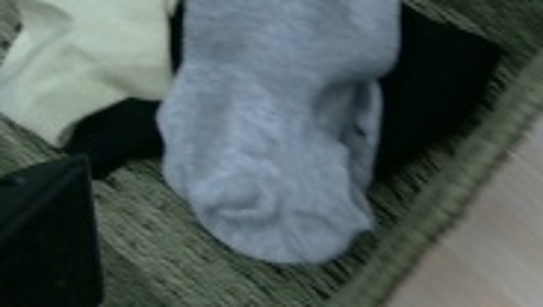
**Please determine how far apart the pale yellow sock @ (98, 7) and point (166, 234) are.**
approximately 0.096 m

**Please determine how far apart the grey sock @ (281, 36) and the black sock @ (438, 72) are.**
approximately 0.060 m

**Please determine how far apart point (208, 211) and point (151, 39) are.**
approximately 0.067 m

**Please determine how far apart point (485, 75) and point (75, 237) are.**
approximately 0.179 m

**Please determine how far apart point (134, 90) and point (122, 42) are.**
approximately 0.019 m

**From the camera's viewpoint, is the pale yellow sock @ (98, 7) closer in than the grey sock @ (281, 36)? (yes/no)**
no

